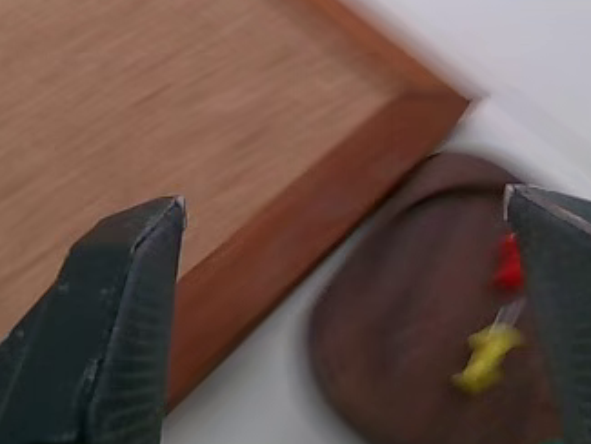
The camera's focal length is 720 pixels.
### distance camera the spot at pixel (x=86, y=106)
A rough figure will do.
182 mm.

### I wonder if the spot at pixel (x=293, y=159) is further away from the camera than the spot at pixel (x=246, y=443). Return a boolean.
True

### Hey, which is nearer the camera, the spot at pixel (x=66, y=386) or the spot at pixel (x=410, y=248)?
The spot at pixel (x=66, y=386).

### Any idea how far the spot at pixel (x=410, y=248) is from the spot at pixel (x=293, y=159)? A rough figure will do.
38 mm.

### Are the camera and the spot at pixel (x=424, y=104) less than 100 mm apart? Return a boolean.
False

